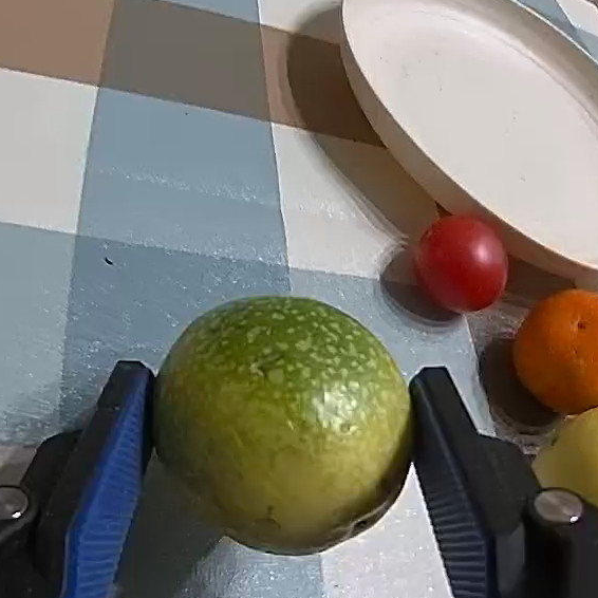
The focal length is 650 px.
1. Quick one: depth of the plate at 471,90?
12.1 inches
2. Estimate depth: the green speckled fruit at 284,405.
4.0 inches
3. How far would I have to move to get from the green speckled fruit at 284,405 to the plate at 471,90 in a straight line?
9.6 inches
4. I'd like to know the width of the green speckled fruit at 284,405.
1.8 inches
